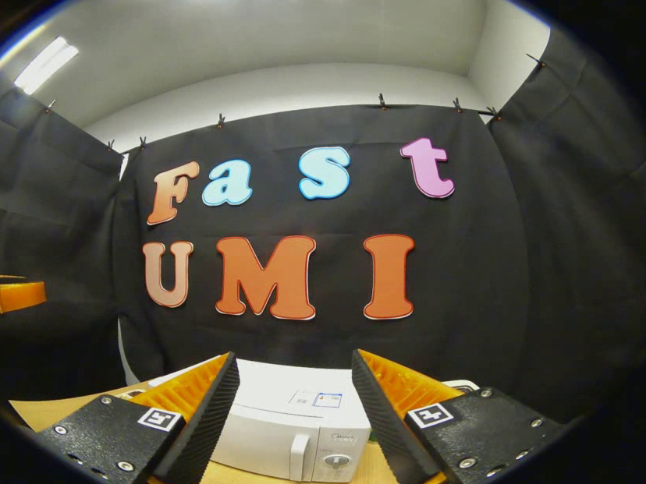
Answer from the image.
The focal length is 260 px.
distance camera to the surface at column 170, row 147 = 101.2 centimetres
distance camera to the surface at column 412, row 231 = 76.5 centimetres
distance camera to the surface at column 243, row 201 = 86.2 centimetres
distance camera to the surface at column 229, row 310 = 77.7 centimetres
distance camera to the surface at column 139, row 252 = 89.4 centimetres
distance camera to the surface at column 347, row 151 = 86.0 centimetres
